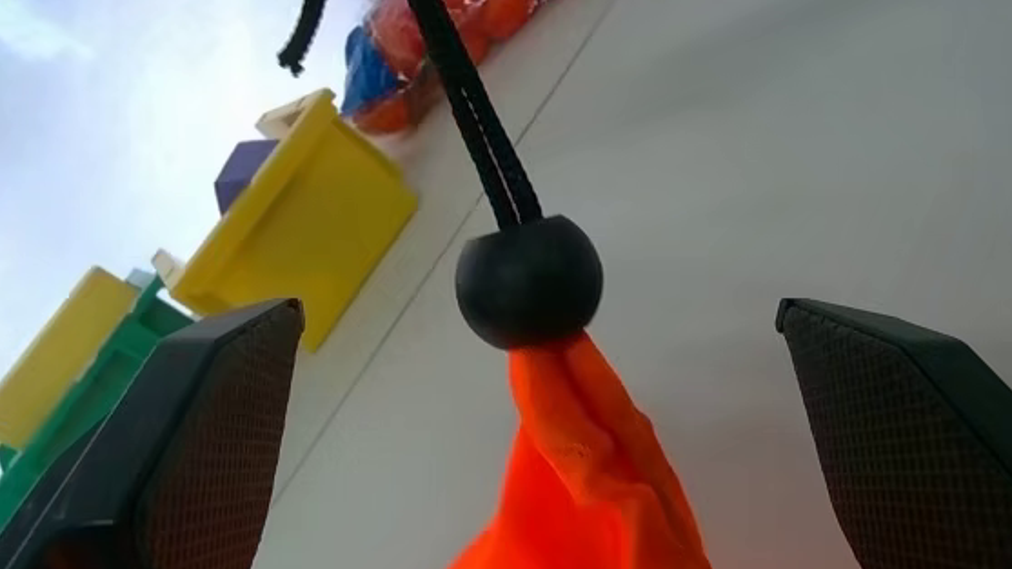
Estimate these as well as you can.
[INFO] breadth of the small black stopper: 2 centimeters
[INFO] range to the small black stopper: 9 centimeters
